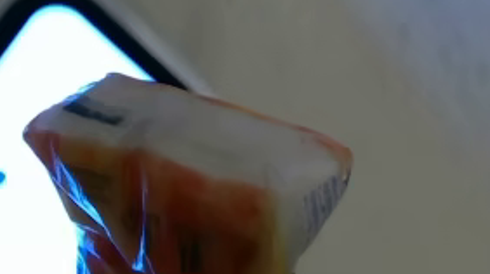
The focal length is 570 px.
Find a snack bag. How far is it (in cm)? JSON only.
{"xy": [202, 184], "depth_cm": 7.4}
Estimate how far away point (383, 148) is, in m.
0.21
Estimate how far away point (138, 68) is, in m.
0.15
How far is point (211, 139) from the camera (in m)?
0.08
